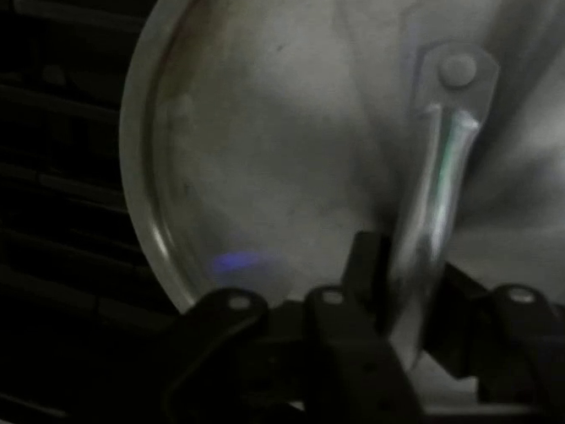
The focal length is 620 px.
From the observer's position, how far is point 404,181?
171 millimetres

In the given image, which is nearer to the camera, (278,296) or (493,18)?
(493,18)

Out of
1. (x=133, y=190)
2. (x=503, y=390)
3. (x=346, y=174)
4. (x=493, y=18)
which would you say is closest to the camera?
(x=503, y=390)

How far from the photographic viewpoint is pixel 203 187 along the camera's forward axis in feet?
0.650

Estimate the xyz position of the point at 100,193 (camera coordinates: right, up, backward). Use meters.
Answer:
(-0.108, 0.011, -0.365)

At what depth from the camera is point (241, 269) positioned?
7.93 inches

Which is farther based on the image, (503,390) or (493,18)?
(493,18)

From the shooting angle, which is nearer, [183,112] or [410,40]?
[410,40]

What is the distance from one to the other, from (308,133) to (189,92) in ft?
0.131

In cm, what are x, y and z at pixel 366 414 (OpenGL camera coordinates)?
(1.2, -2.8, -8.8)

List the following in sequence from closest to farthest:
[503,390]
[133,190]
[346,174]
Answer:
[503,390], [346,174], [133,190]

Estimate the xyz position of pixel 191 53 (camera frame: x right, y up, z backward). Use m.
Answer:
(-0.027, 0.047, -0.182)

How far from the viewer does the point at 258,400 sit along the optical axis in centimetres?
12.4

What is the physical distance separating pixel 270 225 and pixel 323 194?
0.021 metres

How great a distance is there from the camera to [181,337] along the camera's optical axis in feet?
0.370

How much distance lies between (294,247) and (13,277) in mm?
307

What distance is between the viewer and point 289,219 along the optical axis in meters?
0.189

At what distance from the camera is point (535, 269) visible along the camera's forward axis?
17.6cm

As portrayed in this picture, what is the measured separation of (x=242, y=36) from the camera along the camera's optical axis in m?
0.175

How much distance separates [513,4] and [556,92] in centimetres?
2.5

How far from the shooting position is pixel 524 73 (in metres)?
0.157

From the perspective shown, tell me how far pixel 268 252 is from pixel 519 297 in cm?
8.9

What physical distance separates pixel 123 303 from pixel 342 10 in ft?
0.971
